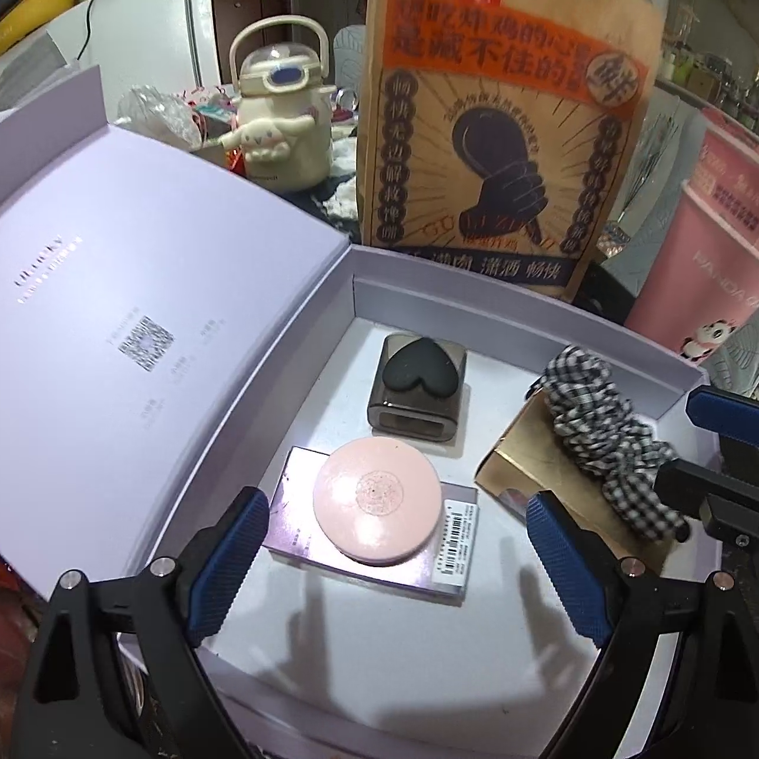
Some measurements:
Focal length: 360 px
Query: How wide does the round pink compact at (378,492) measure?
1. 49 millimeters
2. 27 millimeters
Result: 1
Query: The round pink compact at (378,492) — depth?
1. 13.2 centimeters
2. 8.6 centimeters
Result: 1
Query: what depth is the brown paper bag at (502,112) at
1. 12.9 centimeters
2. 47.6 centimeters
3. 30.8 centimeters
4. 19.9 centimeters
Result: 1
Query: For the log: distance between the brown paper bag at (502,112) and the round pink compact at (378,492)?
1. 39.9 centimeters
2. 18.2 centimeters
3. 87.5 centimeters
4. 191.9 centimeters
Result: 2
